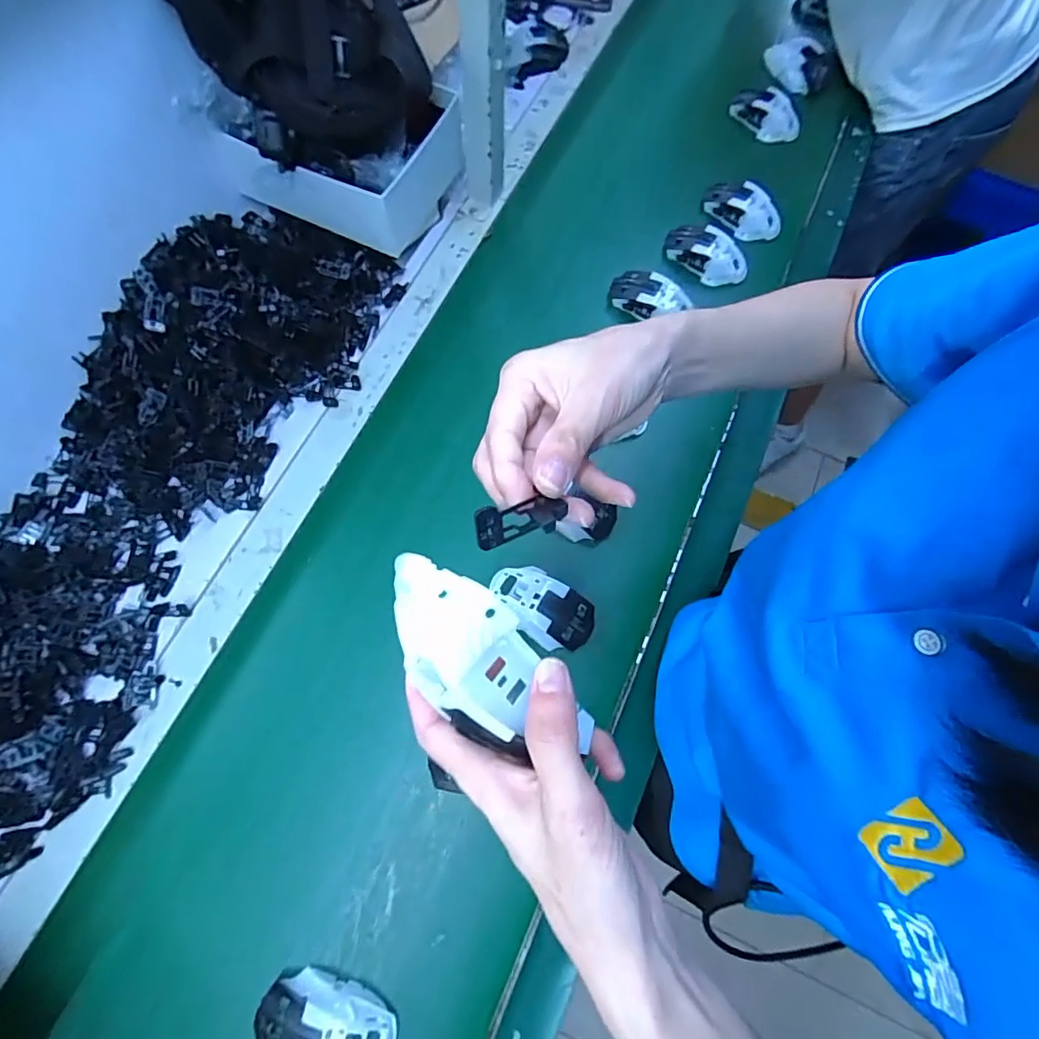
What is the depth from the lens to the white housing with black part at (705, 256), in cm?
71.4
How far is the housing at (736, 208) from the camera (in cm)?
74.1
